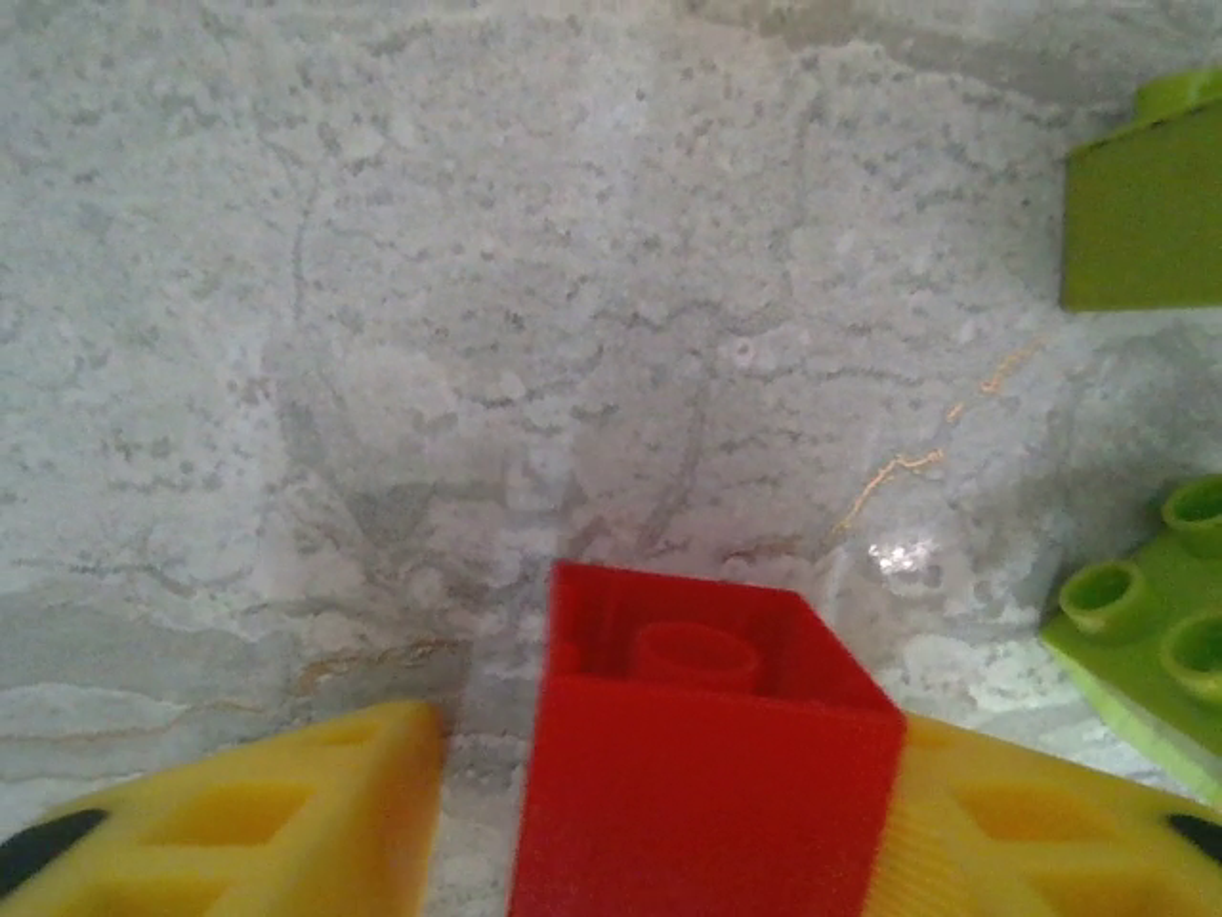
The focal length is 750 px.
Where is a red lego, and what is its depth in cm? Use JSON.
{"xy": [715, 765], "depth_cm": 5.7}
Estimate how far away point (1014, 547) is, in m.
0.10
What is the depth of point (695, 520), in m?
0.09
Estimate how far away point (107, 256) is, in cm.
8.1
